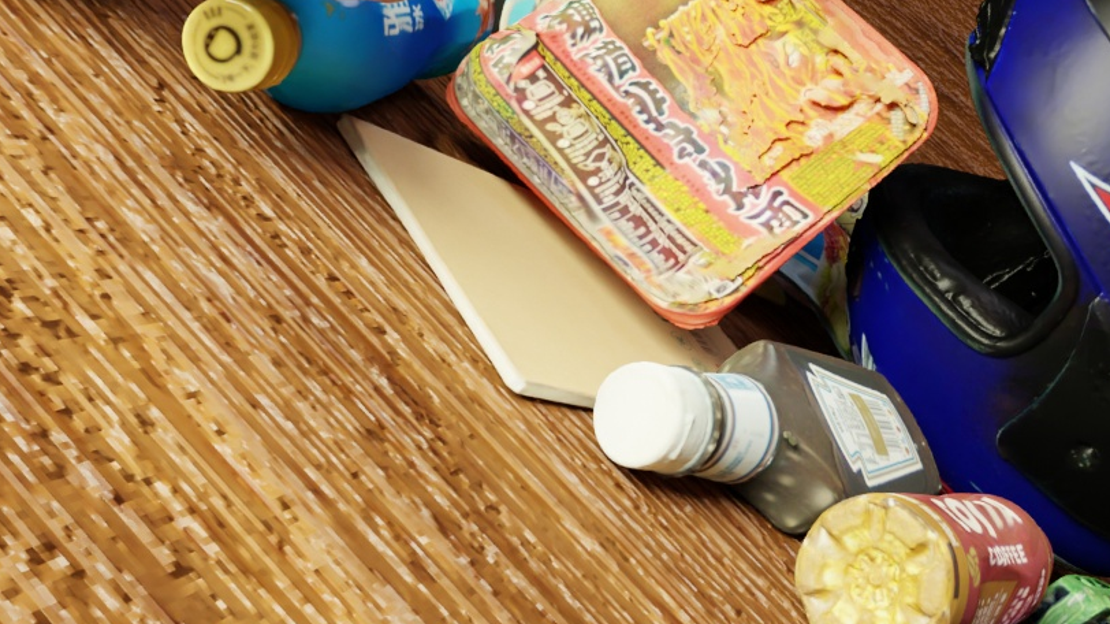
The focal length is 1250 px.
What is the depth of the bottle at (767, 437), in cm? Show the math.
Edges: (618, 367), (933, 492)
Real span ≈ 13.2 cm
Span in pixels = sqrt((933 - 618)^2 + (492 - 367)^2) = 339 px
Distance from the camera = focal length * real span / span in pixels = 1250 * 13.2 / 339 = 48.7 cm
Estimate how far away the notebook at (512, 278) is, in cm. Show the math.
Edges: (346, 117), (704, 370)
Real span ≈ 18.5 cm
Span in pixels = sqrt((704 - 346)^2 + (370 - 117)^2) = 438 px
Distance from the camera = focal length * real span / span in pixels = 1250 * 18.5 / 438 = 52.8 cm
